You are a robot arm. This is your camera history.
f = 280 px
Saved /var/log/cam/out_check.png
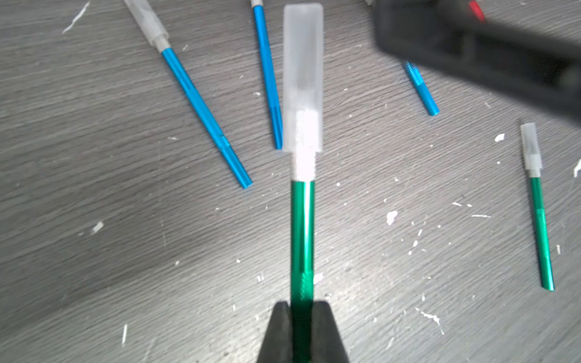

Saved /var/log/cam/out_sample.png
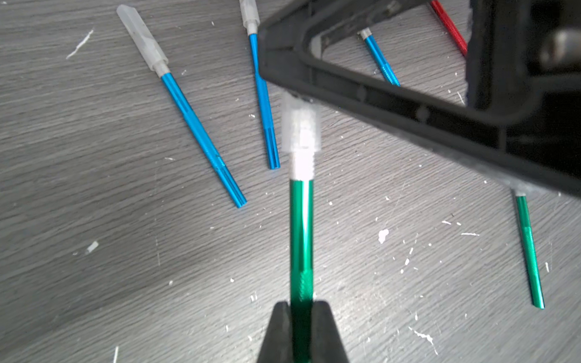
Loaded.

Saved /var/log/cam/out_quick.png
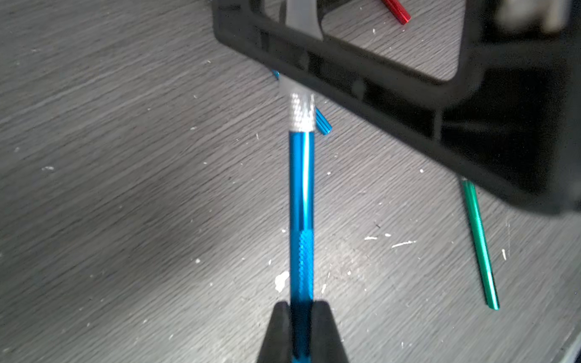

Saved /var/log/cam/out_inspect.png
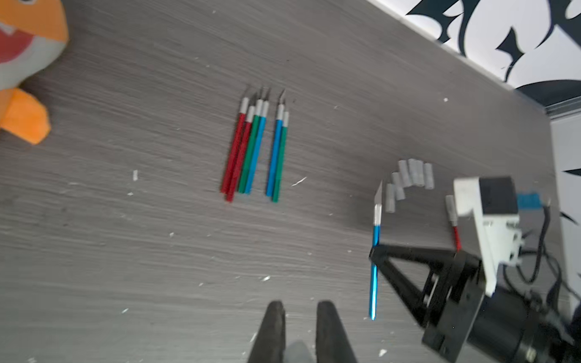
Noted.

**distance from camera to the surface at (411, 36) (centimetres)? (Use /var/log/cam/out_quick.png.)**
20.6 cm.

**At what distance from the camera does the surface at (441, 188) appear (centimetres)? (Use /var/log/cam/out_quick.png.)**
21.0 cm.

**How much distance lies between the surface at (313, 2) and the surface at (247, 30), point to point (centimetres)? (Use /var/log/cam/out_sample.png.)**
14.2 cm.

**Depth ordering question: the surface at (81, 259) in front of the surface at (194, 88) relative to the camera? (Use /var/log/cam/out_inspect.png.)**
Yes.

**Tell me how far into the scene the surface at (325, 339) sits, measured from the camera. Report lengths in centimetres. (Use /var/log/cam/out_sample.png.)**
7.8 cm.

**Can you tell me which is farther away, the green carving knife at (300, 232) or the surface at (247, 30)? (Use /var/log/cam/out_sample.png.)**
The surface at (247, 30).

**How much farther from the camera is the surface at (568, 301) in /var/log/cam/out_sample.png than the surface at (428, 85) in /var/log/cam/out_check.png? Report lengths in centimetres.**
4.1 cm.

